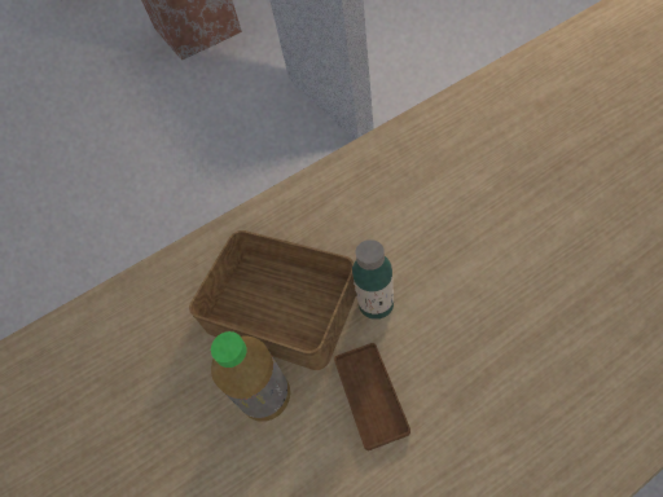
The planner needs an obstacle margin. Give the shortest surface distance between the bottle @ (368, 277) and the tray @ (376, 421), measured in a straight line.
around 3.5cm
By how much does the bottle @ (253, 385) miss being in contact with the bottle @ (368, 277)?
around 12.1cm
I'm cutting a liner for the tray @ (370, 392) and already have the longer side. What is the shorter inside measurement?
around 4.8cm
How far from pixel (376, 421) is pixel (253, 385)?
around 14.8cm
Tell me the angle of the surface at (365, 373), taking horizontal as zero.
around 0 degrees
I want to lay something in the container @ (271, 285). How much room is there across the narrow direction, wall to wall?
around 12.5cm
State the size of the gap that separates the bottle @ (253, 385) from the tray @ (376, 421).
around 5.8cm
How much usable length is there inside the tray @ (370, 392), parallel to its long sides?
around 10.4cm
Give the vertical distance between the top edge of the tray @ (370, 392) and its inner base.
around 0.8cm
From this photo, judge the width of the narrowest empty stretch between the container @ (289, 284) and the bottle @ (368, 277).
around 0.5cm
